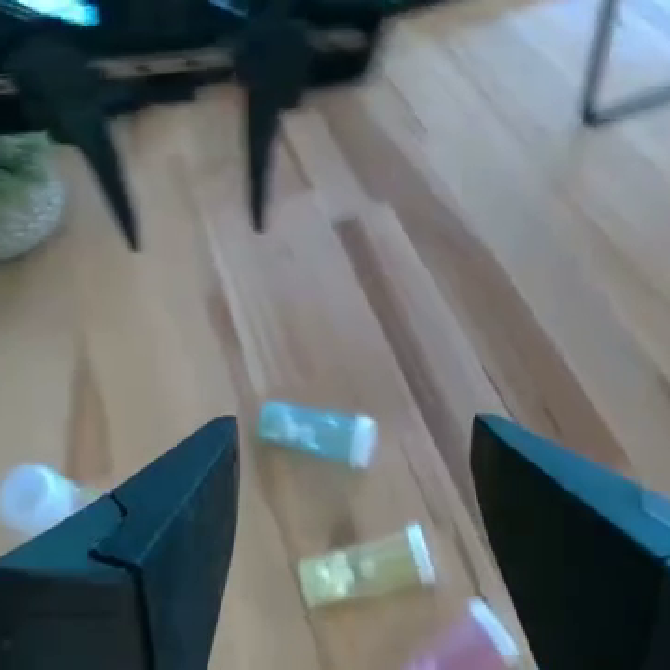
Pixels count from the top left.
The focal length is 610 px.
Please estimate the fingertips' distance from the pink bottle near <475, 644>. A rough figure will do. around 22 centimeters
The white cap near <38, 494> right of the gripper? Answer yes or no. no
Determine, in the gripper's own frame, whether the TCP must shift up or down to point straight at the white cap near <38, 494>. down
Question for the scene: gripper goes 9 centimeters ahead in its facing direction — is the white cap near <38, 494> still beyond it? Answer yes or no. yes
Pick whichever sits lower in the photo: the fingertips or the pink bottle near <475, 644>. the pink bottle near <475, 644>
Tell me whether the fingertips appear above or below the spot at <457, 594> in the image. above
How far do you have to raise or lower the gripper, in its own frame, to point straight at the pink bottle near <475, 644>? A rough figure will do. 17 centimeters down
